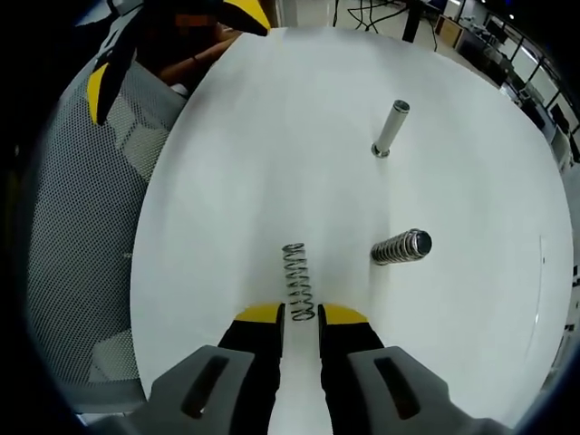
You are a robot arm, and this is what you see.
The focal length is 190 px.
Weighing the loose spring located at (298, 282) against the sprung pin located at (401, 247) for camera distance, the nearer is the sprung pin.
From the bare pin located at (390, 127) to the sprung pin located at (401, 247) it is three inches.
The bare pin located at (390, 127) appears at a camera distance of five inches.
